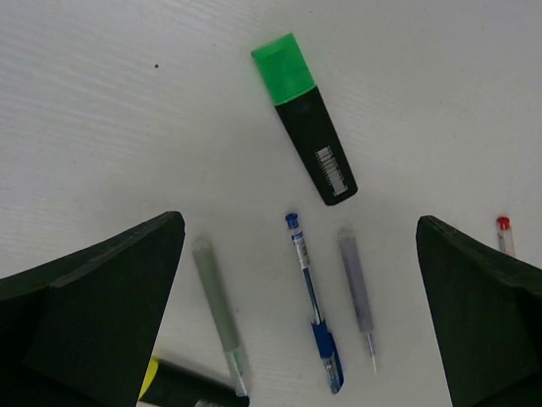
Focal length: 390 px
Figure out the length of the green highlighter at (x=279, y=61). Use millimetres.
103 mm
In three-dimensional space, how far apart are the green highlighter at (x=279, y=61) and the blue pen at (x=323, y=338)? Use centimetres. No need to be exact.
19 cm
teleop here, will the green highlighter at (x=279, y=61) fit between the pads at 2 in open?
yes
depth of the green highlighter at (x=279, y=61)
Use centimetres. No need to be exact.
21 cm
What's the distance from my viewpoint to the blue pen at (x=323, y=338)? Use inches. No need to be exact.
11 in
